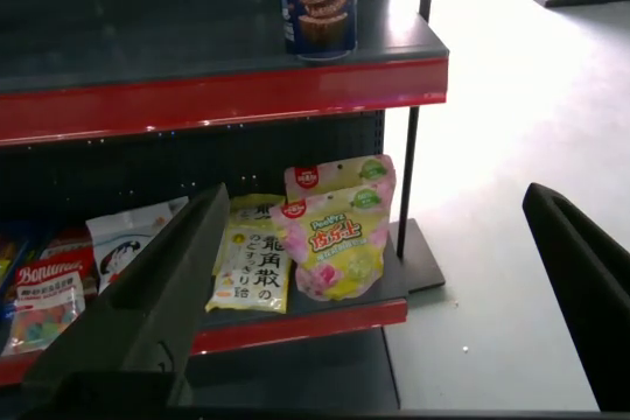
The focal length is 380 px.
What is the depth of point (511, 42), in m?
2.17
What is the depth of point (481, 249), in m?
1.29
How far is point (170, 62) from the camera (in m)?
0.32
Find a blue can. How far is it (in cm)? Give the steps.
Location: (319, 19)
Edges: (285, 30), (356, 30)
Size in the image = 356 - 285 = 71 px
Actual size ~ 5.8 cm
Distance = focal length * actual size / size in the image = 380 * 5.8 / 71 = 31.0 cm
